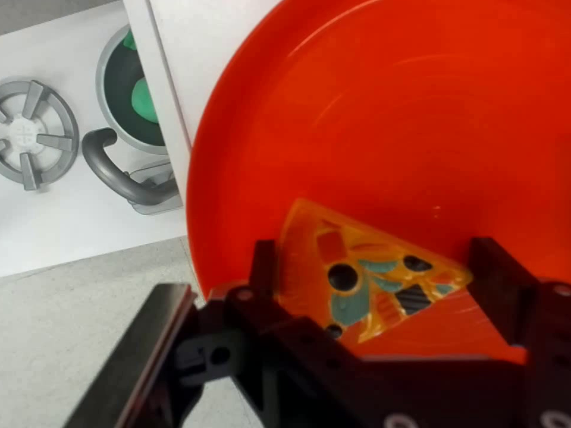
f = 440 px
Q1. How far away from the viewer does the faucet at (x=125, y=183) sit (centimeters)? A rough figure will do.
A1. 41

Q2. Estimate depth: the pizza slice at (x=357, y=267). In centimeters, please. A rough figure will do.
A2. 16

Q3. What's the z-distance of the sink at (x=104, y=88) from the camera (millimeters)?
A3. 559

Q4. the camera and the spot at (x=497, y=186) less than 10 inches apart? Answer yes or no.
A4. Yes

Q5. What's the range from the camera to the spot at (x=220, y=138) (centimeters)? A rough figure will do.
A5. 16

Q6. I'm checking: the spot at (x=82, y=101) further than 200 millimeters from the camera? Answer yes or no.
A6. Yes

